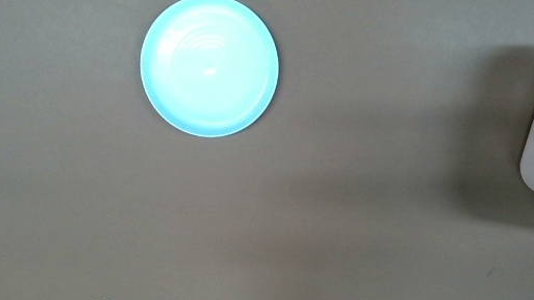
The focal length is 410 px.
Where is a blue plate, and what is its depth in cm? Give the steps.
Pixel: (210, 62)
Opposite edges: (141, 66), (278, 66)
Span in the image = 278 − 141 = 137 px
Physical span ≈ 18.7 cm
Depth = focal length × physical span ÷ span in the image = 410 × 18.7 ÷ 137 = 56.0 cm
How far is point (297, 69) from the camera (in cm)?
56.5
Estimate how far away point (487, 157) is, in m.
0.590
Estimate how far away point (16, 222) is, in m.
0.624
